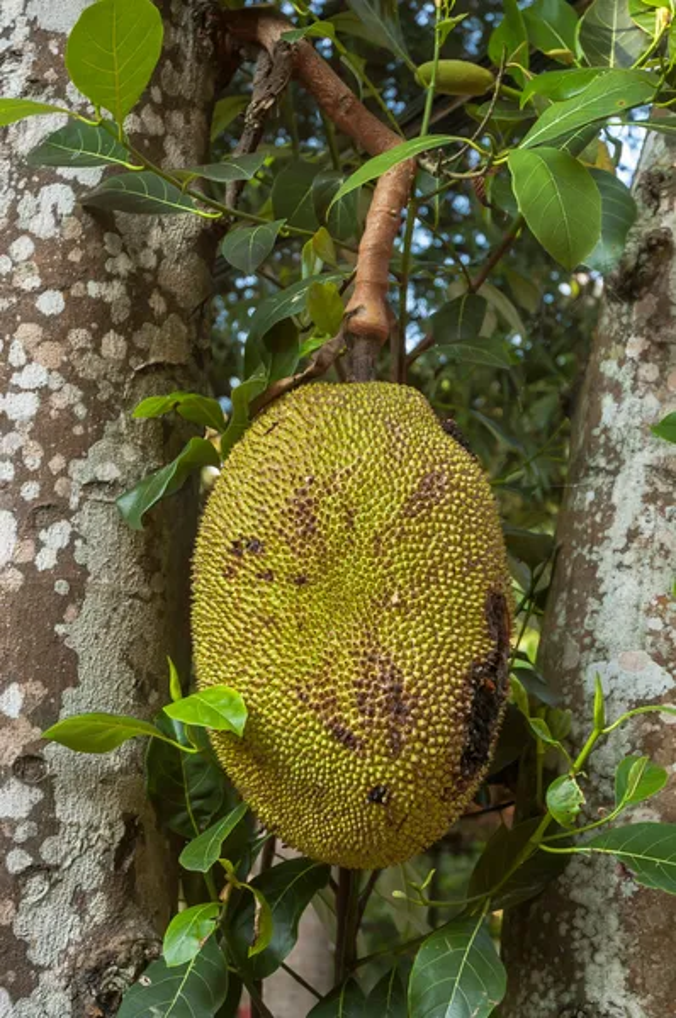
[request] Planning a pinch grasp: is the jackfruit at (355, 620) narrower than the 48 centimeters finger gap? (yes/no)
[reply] Yes.
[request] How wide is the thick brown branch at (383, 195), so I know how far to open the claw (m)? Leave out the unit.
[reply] 0.04
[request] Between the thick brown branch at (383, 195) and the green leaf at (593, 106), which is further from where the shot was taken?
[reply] thick brown branch
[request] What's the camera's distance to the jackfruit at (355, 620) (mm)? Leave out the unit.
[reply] 1437
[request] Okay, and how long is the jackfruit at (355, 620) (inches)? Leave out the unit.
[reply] 16
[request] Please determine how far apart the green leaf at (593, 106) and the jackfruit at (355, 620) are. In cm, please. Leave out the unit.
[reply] 46
